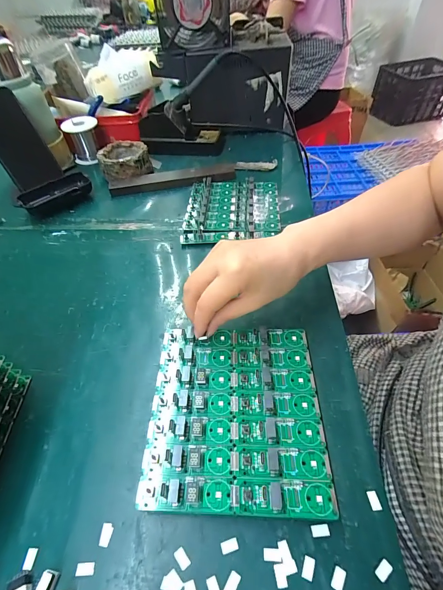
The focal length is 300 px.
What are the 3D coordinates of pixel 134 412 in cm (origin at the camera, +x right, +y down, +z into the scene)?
(-7.8, 10.6, 26.4)

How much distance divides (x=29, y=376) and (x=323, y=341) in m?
0.30

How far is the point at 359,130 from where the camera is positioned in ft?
7.58

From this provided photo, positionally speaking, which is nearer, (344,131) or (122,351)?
(122,351)

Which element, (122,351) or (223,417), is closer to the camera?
(223,417)

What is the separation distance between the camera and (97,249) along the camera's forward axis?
16.05 inches

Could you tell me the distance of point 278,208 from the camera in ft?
1.49

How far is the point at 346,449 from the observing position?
24.0 centimetres

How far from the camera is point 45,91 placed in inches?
24.23

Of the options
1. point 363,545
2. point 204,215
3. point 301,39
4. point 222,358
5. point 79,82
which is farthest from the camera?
point 301,39

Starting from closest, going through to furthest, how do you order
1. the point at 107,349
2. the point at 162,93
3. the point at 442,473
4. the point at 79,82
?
the point at 442,473 < the point at 107,349 < the point at 79,82 < the point at 162,93

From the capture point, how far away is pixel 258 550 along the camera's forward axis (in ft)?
0.66

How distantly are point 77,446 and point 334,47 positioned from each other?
1569 millimetres

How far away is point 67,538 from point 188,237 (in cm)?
32.7

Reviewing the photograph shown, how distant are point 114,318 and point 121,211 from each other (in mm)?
209

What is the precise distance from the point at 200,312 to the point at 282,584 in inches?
7.58

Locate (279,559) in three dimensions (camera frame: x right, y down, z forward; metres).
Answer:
(0.038, 0.177, 0.196)

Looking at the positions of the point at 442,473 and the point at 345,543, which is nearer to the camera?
the point at 442,473

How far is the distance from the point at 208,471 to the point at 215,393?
2.34 inches

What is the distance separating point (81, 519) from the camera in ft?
0.70

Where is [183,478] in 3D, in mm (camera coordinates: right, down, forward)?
(-28, 134, 214)

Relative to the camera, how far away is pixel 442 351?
21.2 centimetres

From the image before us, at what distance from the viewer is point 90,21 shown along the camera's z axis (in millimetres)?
1471
